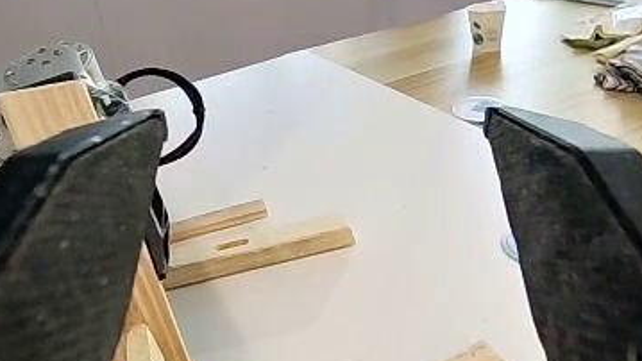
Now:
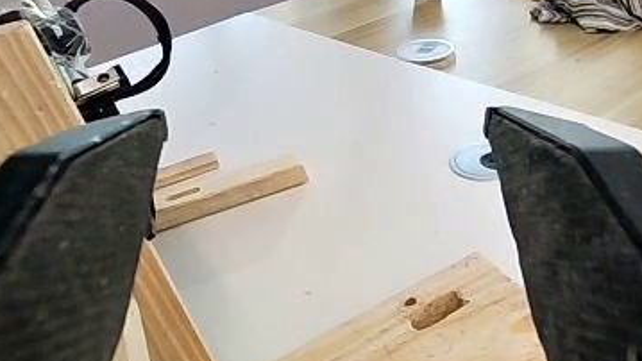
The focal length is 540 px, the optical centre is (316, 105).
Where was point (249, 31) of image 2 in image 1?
[305, 70]
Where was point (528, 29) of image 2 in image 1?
[591, 95]
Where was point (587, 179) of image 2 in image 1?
on the gripper
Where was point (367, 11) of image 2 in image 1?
[424, 58]
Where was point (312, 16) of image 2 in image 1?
[367, 59]
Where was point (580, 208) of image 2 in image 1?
on the gripper
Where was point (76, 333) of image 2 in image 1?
on the gripper
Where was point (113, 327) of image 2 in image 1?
on the gripper
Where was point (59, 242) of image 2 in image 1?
on the gripper
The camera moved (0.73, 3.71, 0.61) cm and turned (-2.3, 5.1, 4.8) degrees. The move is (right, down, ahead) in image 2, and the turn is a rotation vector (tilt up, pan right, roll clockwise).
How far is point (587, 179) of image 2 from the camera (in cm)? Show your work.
Same point in image 1: it moves with the camera, so can't triangulate
Estimated depth ≈ 6.7 cm
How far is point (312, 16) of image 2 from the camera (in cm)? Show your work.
Same point in image 1: (367, 59)
Lens distortion: small
Without the rotation = (367, 59) rotated by (2.3, -5.1, -4.8) degrees = (314, 35)
Parallax in y = 35 − 16 = 19 px
Pixels from centre = 35 − 105 = -70 px
Depth = (focal length × move down − pixels from centre × move ahead) / parallax = (540 × 3.71 − (-70) × 0.61) / 19 = (2003.4 − (-42.7)) / 19 = 2046.1 / 19 = 107.7 cm
